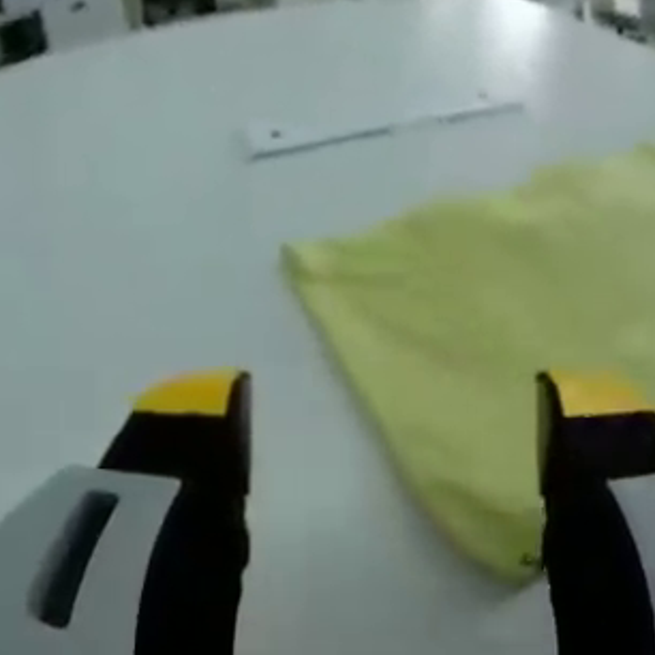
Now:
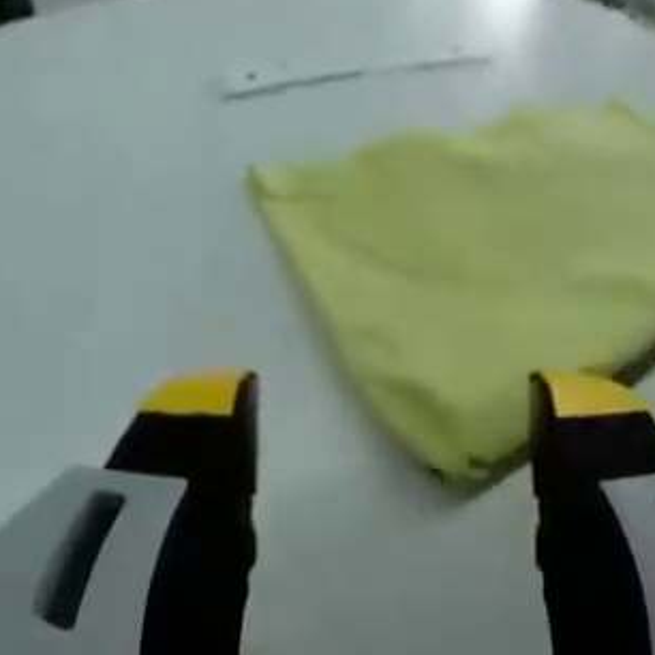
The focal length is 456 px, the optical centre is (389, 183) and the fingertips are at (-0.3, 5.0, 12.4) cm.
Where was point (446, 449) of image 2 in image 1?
[497, 547]
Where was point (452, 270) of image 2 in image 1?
[501, 356]
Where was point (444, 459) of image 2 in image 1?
[494, 556]
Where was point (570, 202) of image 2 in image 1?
[614, 269]
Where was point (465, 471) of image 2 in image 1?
[514, 568]
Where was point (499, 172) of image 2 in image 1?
[543, 238]
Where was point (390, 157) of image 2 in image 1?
[431, 228]
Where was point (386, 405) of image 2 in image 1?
[440, 505]
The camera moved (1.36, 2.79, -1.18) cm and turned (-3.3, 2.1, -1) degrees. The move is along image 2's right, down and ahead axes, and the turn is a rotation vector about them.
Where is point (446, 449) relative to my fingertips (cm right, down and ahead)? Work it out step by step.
Same point in image 1: (497, 547)
Lens distortion: too large to triangulate
Estimated depth ≈ 13.7 cm
Right of the camera ≈ 2.0 cm
Down from the camera ≈ 9.2 cm
From the fingertips = (right, down, depth) − fingertips = (2.0, 9.2, 13.7) − (-0.3, 5.0, 12.4) = (2.3, 4.2, 1.3) cm
Between the fingers? no
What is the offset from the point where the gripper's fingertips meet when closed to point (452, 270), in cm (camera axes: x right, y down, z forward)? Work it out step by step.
Same point in image 1: (501, 356)
Lens distortion: too large to triangulate
Estimated depth ≈ 21.6 cm
Right of the camera = (x − centre x) × depth / focal length = (452 − 389) × 21.6 / 456 = 3.0 cm
Down from the camera = (y − centre y) × depth / focal length = (270 − 183) × 21.6 / 456 = 4.1 cm
From the fingertips = (right, down, depth) − fingertips = (3.0, 4.1, 21.6) − (-0.3, 5.0, 12.4) = (3.3, -0.9, 9.2) cm
Between the fingers? no
